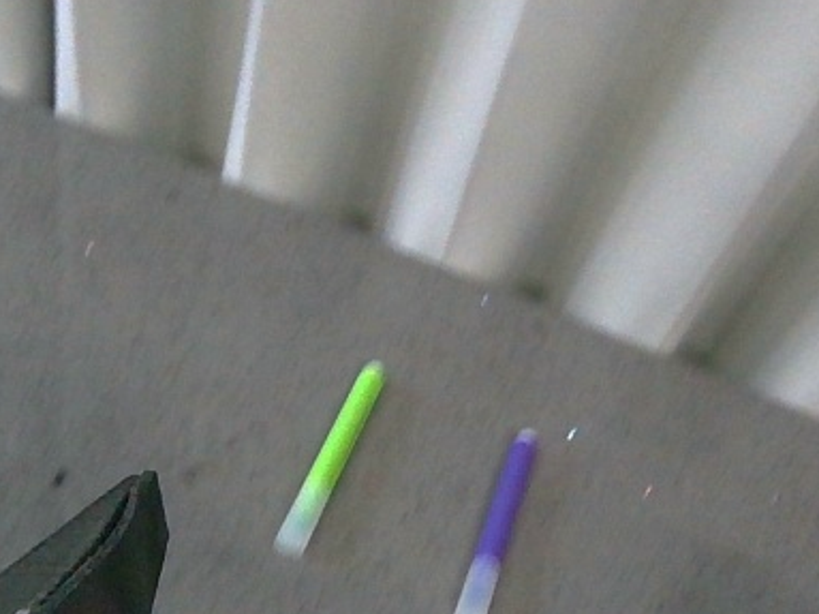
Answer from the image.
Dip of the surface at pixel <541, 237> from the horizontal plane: 88 degrees
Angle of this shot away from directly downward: 50 degrees
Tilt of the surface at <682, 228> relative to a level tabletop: 87 degrees
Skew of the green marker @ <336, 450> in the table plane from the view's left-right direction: 73 degrees
